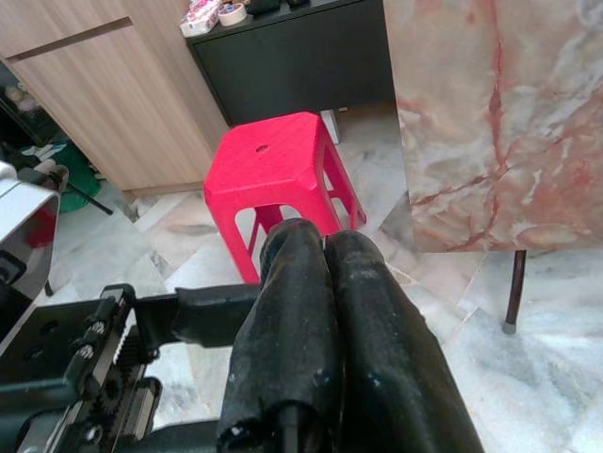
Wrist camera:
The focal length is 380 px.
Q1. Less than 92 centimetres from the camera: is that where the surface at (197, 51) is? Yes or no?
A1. No.

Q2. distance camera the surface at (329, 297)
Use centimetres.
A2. 6.6 centimetres.

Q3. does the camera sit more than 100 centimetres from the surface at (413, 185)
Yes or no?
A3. No.

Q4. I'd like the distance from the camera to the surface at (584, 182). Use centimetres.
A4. 59.9 centimetres.

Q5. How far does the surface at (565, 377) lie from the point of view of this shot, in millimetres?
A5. 774 millimetres.

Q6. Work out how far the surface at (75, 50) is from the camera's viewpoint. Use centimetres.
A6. 116.0 centimetres.

